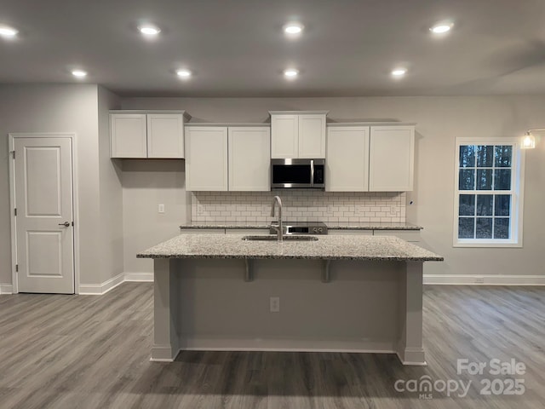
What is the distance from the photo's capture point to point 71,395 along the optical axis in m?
2.25

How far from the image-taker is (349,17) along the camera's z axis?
254 cm

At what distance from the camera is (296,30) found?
2.75m

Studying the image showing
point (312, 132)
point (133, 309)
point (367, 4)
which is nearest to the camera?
point (367, 4)

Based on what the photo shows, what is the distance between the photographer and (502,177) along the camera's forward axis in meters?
4.94

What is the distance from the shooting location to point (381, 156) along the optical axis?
4.56 meters

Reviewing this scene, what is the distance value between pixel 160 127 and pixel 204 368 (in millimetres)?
3133

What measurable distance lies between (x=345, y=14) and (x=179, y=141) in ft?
9.07

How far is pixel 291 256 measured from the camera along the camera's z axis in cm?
236

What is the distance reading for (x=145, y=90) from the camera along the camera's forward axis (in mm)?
4578

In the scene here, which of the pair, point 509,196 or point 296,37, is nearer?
point 296,37

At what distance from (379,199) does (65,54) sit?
401cm

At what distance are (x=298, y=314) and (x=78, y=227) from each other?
308cm

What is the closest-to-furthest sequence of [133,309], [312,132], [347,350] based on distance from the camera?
1. [347,350]
2. [133,309]
3. [312,132]

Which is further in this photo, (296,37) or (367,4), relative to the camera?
(296,37)

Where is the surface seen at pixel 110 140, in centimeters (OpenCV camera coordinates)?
(-211, -84, 458)

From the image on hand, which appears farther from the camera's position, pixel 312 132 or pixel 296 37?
pixel 312 132

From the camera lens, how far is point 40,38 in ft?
9.70

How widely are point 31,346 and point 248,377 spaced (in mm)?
1918

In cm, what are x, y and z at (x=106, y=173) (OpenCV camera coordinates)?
(-212, -40, 448)

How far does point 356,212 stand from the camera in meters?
4.93

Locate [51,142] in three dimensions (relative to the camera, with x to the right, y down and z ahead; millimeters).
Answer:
(-2705, -756, 4312)

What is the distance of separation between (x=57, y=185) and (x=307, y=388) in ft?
12.5
